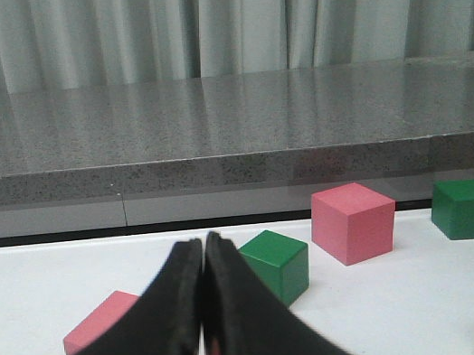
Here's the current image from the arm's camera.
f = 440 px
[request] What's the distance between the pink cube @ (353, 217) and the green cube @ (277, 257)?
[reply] 0.100 metres
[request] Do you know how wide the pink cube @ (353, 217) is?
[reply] 0.082 metres
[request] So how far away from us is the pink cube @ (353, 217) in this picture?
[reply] 0.443 metres
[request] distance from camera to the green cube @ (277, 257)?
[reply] 0.396 metres
